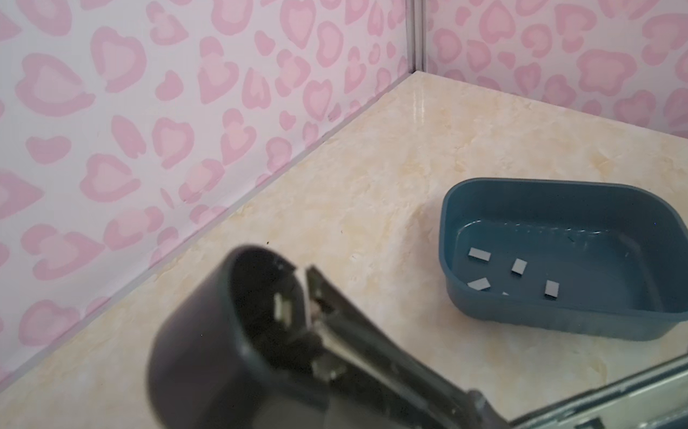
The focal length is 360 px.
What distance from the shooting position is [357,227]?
20.17 inches

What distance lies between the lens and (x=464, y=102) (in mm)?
685

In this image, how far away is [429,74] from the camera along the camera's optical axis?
0.794 metres

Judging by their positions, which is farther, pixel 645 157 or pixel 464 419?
pixel 645 157

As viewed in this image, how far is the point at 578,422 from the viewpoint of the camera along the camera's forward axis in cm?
13.3

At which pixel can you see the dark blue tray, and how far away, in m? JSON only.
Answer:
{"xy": [565, 325], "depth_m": 0.347}

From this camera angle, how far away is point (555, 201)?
42.8 centimetres

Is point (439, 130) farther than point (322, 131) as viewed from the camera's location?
No

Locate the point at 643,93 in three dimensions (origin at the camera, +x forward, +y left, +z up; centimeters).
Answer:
(58.0, -51.5, 19.4)

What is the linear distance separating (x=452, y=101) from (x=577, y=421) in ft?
2.108

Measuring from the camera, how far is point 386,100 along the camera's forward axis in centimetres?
74.0

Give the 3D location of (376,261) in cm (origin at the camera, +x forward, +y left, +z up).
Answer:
(46.8, -4.3, -5.7)

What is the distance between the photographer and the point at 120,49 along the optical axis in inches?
17.06

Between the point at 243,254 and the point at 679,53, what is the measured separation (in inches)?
29.35

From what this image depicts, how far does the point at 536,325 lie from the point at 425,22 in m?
0.653

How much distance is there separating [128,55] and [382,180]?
0.362 metres

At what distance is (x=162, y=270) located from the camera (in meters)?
0.524

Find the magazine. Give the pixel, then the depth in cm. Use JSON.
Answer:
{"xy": [678, 387], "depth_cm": 12.7}

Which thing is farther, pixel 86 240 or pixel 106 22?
pixel 86 240
